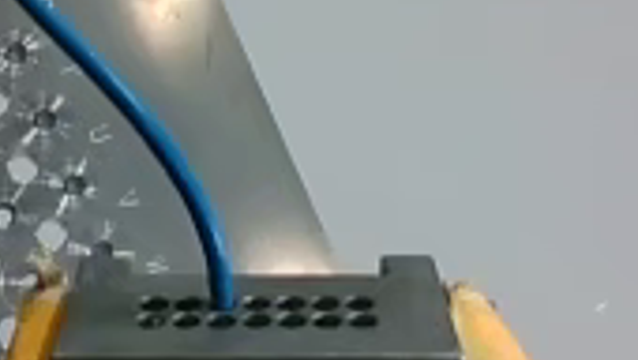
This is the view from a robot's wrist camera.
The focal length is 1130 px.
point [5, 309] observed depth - 0.296 m.
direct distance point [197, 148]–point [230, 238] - 0.027 m.
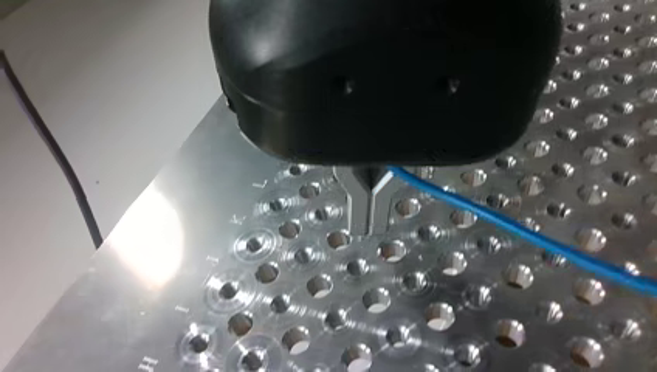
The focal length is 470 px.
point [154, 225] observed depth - 0.190 m.
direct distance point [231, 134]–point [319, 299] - 0.101 m.
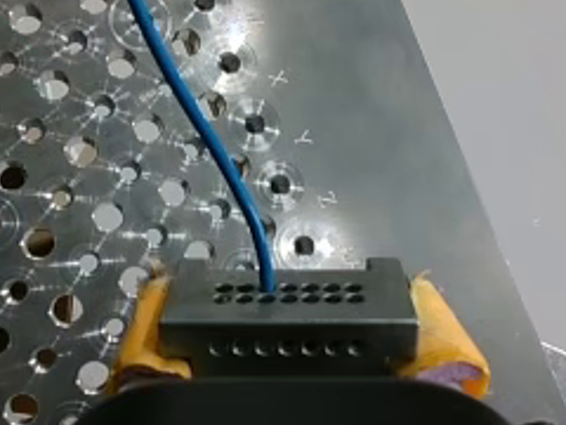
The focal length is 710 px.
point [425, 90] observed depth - 0.231 m.
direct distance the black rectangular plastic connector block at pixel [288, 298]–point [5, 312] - 0.110 m.
